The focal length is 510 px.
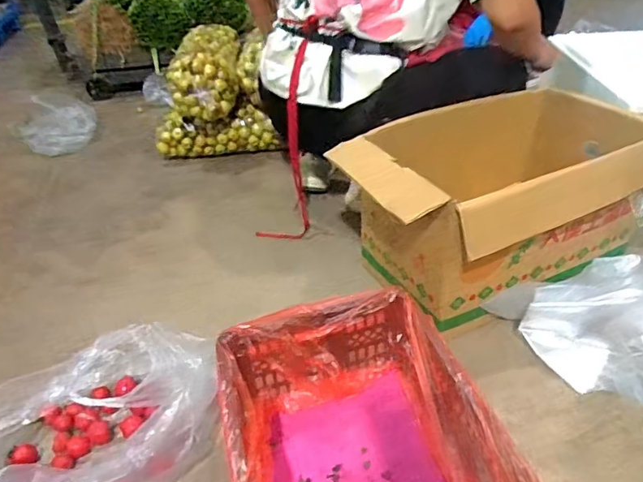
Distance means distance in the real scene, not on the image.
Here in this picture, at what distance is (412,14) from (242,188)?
2.313ft

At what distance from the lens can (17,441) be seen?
80.5cm

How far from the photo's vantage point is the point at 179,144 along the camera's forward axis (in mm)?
1717

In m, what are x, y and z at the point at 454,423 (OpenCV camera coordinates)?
(0.171, 0.236, 0.636)

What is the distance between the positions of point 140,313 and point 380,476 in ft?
2.016

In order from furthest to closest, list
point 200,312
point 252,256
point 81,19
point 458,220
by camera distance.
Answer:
point 81,19 → point 252,256 → point 200,312 → point 458,220

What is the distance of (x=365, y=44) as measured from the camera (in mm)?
1064

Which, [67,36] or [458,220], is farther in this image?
[67,36]

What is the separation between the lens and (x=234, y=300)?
111.3cm

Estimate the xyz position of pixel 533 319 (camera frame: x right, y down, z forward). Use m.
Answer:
(0.384, 0.142, 0.890)

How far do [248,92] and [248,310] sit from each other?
818 mm

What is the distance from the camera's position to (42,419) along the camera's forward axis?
849 mm

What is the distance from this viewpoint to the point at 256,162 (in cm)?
167.3

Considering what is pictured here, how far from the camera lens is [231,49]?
6.104 feet

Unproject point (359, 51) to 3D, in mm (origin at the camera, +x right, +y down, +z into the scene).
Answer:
(80, -393, 1069)

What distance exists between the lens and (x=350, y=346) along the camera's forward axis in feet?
2.655

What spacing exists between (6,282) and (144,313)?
17.58 inches

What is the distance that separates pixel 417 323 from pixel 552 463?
11.78 inches

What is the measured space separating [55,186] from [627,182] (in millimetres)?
1570

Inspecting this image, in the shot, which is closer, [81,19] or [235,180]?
[235,180]

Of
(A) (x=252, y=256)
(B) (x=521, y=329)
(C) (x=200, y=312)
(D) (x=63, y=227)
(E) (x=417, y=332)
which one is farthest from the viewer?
(D) (x=63, y=227)

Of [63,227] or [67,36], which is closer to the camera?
[63,227]

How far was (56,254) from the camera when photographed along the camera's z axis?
1.369 m
